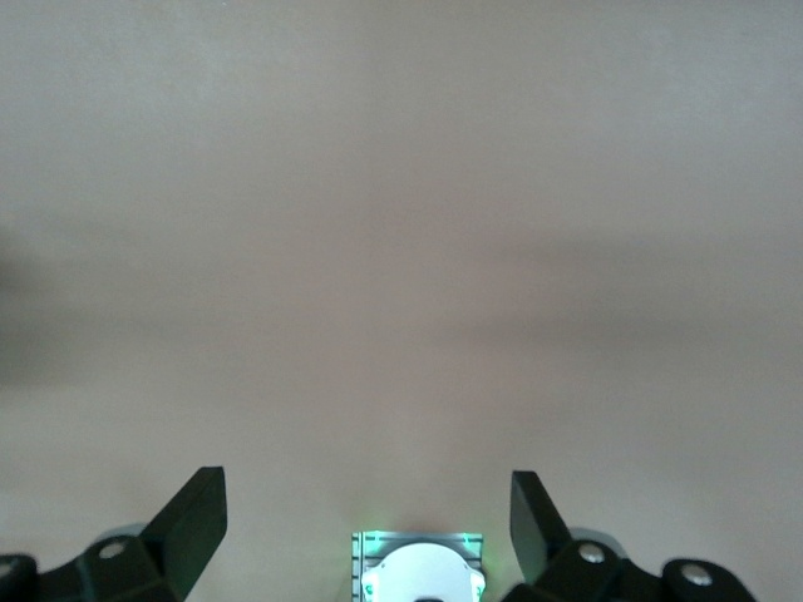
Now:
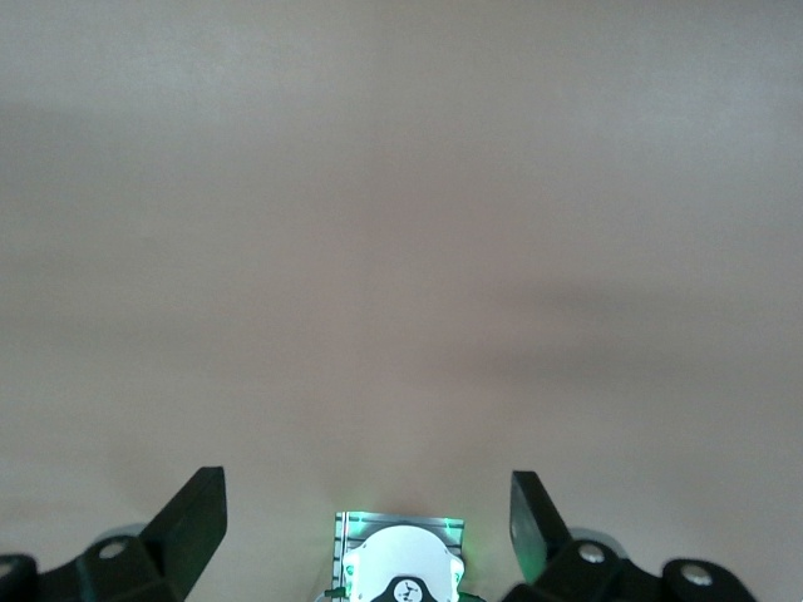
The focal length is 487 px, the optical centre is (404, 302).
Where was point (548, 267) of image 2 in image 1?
[561, 278]
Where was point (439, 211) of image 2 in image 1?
[444, 226]
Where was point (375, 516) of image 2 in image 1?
[392, 534]
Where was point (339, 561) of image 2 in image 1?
[358, 579]
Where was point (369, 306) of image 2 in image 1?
[375, 327]
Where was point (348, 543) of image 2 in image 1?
[366, 562]
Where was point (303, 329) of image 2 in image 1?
[307, 353]
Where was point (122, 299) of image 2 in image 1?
[118, 332]
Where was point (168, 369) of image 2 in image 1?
[172, 400]
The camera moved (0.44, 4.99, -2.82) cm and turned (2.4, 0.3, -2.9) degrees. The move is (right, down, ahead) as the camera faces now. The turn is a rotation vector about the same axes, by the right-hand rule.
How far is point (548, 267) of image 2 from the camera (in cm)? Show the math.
In image 1: (561, 278)
Lens distortion: small
Corrected for the turn = (561, 278) rotated by (-2.4, -0.3, 2.9) degrees = (559, 306)
Disparity in y = 306 - 267 = 39 px
Pixels from centre = 306 - 302 = 4 px
Depth = (focal length * move down - pixels from centre * move ahead) / disparity = (487 * 4.99 - 4 * (-2.82)) / 39 = (2430.13 - (-11.28)) / 39 = 2441.41 / 39 = 62.6 cm
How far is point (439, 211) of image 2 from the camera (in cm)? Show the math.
In image 1: (444, 226)
Lens distortion: small
Corrected for the turn = (444, 226) rotated by (-2.4, -0.3, 2.9) degrees = (444, 249)
Disparity in y = 249 - 211 = 38 px
Pixels from centre = 249 - 302 = -53 px
Depth = (focal length * move down - pixels from centre * move ahead) / disparity = (487 * 4.99 - (-53) * (-2.82)) / 38 = (2430.13 - 149.46) / 38 = 2280.67 / 38 = 60.0 cm
